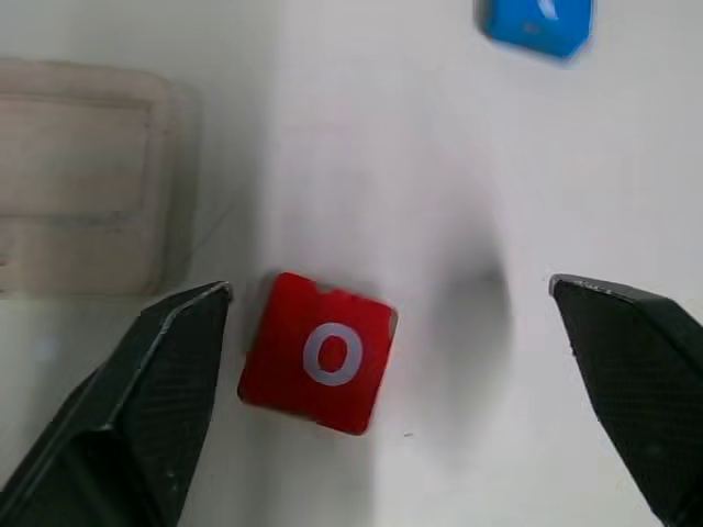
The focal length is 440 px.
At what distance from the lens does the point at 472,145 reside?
0.135 metres

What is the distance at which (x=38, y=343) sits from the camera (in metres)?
0.104

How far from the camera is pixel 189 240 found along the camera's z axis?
4.42 inches

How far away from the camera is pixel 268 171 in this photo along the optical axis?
0.405 feet

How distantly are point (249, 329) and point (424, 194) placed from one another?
2.49 inches

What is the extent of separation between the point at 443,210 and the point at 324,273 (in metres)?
0.040

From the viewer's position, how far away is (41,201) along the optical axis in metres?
0.106

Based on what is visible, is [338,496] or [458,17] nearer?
[338,496]

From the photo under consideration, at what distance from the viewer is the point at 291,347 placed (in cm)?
10.2

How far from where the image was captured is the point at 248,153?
123 mm

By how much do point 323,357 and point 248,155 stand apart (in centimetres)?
6.1

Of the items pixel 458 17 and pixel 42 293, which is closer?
pixel 42 293

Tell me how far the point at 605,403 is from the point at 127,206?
0.117 metres

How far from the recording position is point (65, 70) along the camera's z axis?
0.114 meters

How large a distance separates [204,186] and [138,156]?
0.018m

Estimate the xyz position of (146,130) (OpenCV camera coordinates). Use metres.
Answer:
(-0.054, -0.036, 0.116)

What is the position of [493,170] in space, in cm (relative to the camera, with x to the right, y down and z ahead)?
(4.6, -2.9, 13.4)

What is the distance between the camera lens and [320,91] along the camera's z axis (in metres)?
0.132

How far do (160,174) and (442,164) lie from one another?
0.264ft

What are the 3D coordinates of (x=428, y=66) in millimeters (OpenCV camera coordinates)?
(27, -63, 138)
